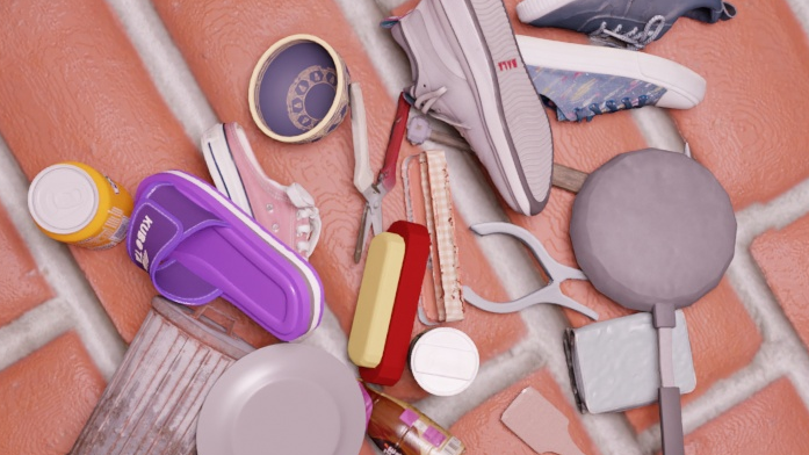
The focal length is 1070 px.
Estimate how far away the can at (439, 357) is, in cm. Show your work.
Edges: (408, 361), (479, 361)
Actual size ≈ 7.4 cm
Apparent size = 479 − 408 = 71 px
Depth = focal length × actual size / apparent size = 1070 × 7.4 / 71 = 111.5 cm
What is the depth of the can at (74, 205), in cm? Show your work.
Edges: (27, 205), (134, 205)
Actual size ≈ 10.8 cm
Apparent size = 134 − 27 = 107 px
Depth = focal length × actual size / apparent size = 1070 × 10.8 / 107 = 108.0 cm
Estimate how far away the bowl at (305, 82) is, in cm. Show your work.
Edges: (298, 34), (298, 143)
Actual size ≈ 11.6 cm
Apparent size = 143 − 34 = 109 px
Depth = focal length × actual size / apparent size = 1070 × 11.6 / 109 = 113.9 cm
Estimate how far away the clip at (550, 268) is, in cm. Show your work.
Edges: (465, 301), (592, 309)
Actual size ≈ 13.8 cm
Apparent size = √((592 − 465)² + (309 − 301)²) = 127 px
Depth = focal length × actual size / apparent size = 1070 × 13.8 / 127 = 116.3 cm
